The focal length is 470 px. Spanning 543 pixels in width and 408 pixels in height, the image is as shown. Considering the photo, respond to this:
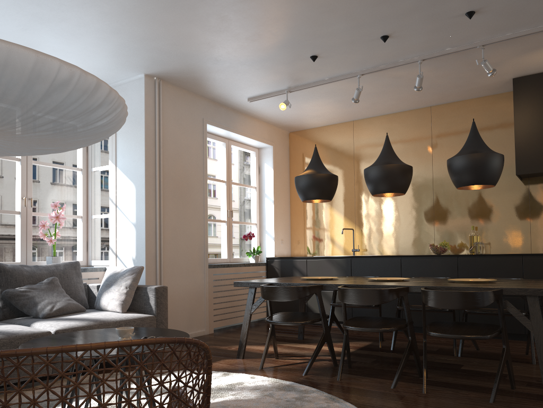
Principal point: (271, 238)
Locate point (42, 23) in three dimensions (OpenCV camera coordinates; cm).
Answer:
(-183, -173, 375)

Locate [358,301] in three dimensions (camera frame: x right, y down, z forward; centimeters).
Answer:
(61, 43, 326)

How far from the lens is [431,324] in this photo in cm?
332

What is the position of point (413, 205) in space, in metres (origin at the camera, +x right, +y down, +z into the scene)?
(1.85, -0.44, 6.11)

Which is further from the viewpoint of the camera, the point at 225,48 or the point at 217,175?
the point at 217,175

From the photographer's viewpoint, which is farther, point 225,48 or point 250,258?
point 250,258

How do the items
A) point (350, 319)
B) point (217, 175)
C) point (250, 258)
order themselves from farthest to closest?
point (217, 175)
point (250, 258)
point (350, 319)

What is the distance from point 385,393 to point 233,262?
11.7 feet

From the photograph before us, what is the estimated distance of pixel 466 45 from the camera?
14.0ft

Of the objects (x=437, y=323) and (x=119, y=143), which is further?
(x=119, y=143)

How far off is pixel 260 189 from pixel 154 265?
250 centimetres

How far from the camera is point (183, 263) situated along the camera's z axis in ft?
17.1

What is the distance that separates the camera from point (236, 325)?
20.1 ft

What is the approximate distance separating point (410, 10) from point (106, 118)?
8.75 ft

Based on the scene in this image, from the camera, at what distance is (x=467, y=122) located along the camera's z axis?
5760mm

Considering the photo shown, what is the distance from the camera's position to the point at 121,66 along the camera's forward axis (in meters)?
4.62

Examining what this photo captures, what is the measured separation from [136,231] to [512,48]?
4030 mm

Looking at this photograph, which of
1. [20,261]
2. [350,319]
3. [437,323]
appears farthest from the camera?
[20,261]

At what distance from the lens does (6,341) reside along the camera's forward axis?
3.03m

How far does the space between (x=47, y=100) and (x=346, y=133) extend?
5299mm

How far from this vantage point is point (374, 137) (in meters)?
6.43

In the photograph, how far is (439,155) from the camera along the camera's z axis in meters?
5.94

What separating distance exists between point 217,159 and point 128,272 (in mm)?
48998
